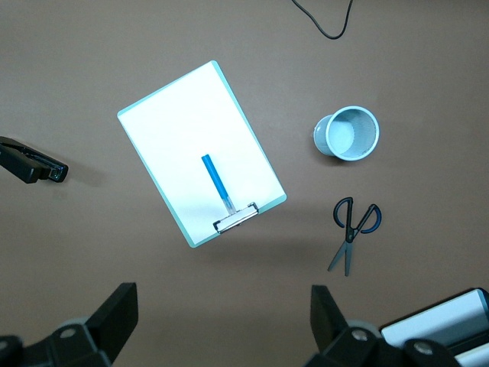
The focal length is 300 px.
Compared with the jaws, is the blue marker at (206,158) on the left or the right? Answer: Left.
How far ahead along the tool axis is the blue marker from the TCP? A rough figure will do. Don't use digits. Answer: Forty-two centimetres.
